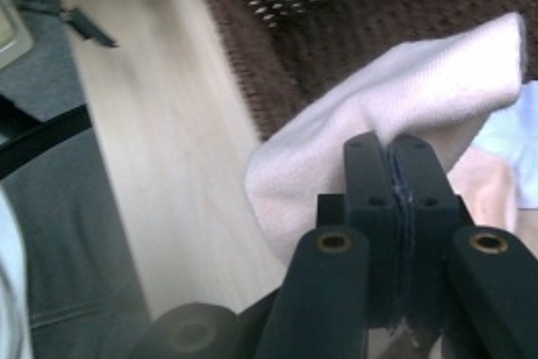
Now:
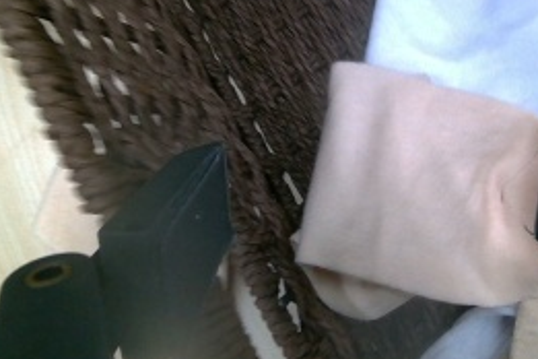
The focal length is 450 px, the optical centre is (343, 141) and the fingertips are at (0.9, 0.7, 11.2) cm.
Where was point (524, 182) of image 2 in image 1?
[497, 200]
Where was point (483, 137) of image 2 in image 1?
[471, 171]
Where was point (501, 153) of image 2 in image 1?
[483, 182]
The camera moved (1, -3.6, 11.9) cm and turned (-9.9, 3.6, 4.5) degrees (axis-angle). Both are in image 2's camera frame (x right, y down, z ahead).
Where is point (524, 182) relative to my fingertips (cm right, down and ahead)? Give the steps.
Match in image 1: (497, 200)
Lens distortion: small
Without the rotation = (497, 200) rotated by (9.9, -3.6, -4.5) degrees = (466, 111)
Disparity in y = 111 − 182 = -71 px
Pixels from centre = 111 − 141 = -30 px
Depth = (focal length × move down − pixels from centre × move ahead) / disparity = (450 × (-3.6) − (-30) × 11.9) / (-71) = (-1620 − (-357)) / (-71) = -1263 / (-71) = 17.8 cm
Right of the camera = (x − centre x) × depth / focal length = (524 − 343) × 17.8 / 450 = 7.2 cm
Down from the camera = (y − centre y) × depth / focal length = (182 − 141) × 17.8 / 450 = 1.6 cm
From the fingertips = (right, down, depth) − fingertips = (7.2, 1.6, 17.8) − (0.9, 0.7, 11.2) = (6.3, 0.9, 6.6) cm
Between the fingers? no
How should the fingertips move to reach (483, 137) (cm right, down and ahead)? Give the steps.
Match in image 1: (471, 171)
Lens distortion: small
Without the rotation = (471, 171) rotated by (9.9, -3.6, -4.5) degrees = (440, 84)
Disparity in y = 84 − 137 = -53 px
Pixels from centre = 84 − 141 = -57 px
Depth = (focal length × move down − pixels from centre × move ahead) / disparity = (450 × (-3.6) − (-57) × 11.9) / (-53) = (-1620 − (-678.3)) / (-53) = -941.7 / (-53) = 17.8 cm
Right of the camera = (x − centre x) × depth / focal length = (483 − 343) × 17.8 / 450 = 5.5 cm
Down from the camera = (y − centre y) × depth / focal length = (137 − 141) × 17.8 / 450 = -0.2 cm
From the fingertips = (right, down, depth) − fingertips = (5.5, -0.2, 17.8) − (0.9, 0.7, 11.2) = (4.6, -0.9, 6.6) cm
Between the fingers? no
